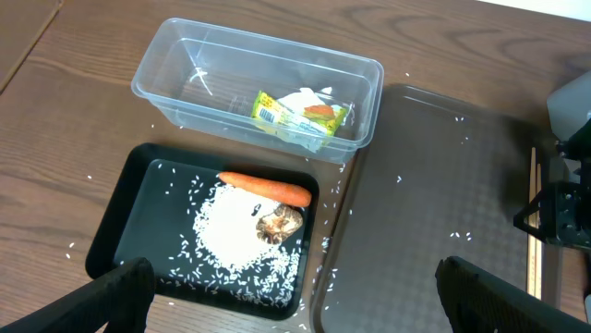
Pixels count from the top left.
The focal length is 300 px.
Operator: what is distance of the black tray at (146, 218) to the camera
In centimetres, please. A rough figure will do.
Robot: 42 centimetres
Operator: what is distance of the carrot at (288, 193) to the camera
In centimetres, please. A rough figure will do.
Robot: 41 centimetres
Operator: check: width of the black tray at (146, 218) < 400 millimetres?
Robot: Yes
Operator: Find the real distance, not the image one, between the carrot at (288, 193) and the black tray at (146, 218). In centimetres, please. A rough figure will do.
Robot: 20 centimetres
